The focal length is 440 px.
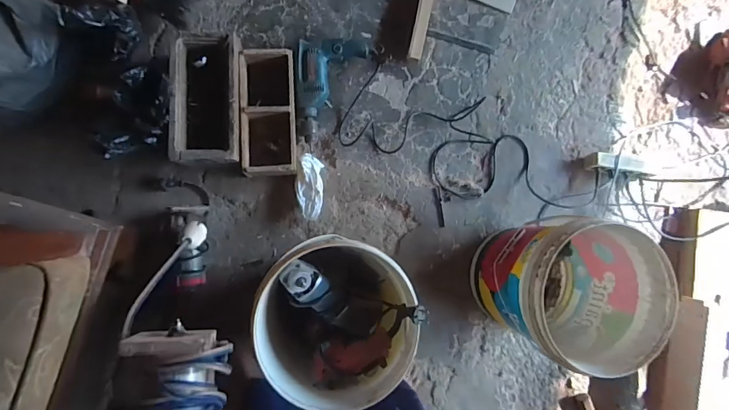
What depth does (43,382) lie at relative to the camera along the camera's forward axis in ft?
2.40

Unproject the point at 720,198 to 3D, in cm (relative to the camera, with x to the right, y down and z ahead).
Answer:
(107.5, -1.9, 132.8)

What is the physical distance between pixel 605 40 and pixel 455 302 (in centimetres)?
87.0

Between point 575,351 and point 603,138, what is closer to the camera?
point 575,351

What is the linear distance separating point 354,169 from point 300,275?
437 millimetres

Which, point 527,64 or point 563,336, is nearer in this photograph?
point 563,336

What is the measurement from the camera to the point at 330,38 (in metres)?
1.18

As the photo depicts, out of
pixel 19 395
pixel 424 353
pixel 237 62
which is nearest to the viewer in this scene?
pixel 19 395

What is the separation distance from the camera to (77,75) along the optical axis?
1.05m

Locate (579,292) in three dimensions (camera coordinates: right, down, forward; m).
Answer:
(0.556, 0.225, 1.137)

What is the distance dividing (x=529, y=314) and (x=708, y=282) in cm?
87.8

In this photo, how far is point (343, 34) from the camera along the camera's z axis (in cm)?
118.2

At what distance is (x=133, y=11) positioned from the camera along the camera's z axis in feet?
3.48

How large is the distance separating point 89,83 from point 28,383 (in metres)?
0.70

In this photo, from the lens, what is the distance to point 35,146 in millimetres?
1062

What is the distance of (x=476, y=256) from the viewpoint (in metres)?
1.19

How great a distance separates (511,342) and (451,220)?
37.7cm

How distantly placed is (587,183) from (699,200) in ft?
1.30

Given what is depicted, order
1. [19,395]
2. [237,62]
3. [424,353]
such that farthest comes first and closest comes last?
1. [424,353]
2. [237,62]
3. [19,395]

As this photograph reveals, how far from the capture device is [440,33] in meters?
1.21

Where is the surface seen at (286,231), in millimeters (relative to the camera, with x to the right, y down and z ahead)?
(-205, 69, 1148)

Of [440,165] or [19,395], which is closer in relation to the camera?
[19,395]

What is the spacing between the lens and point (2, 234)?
2.208 ft
